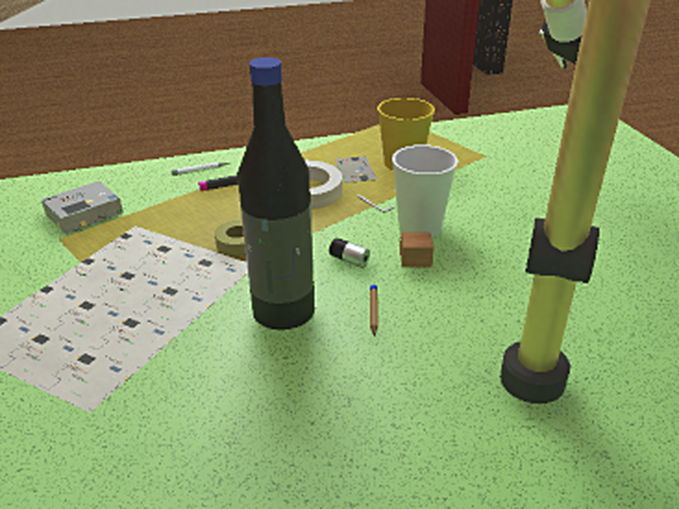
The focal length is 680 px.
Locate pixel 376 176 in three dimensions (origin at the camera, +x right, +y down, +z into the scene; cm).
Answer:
(6.0, -12.5, 111.5)

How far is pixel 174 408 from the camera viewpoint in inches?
27.49

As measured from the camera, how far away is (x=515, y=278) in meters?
0.879

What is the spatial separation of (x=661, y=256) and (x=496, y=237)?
0.220m

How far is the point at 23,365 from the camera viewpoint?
753 millimetres

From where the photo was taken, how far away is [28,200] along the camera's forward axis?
1.059 m

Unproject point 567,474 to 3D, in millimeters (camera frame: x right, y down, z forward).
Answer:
(212, 205, 622)

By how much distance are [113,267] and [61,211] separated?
140mm

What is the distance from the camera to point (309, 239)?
75.9 centimetres

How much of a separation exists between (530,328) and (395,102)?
1.886ft

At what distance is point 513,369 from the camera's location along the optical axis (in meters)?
0.691

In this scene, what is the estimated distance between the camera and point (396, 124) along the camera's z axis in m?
1.071

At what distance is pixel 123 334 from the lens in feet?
2.610

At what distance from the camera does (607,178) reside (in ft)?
3.622

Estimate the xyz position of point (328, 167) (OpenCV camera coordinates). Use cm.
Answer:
(-1.7, -13.7, 109.0)

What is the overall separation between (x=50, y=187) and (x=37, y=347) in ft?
1.291

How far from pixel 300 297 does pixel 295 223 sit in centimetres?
9.9
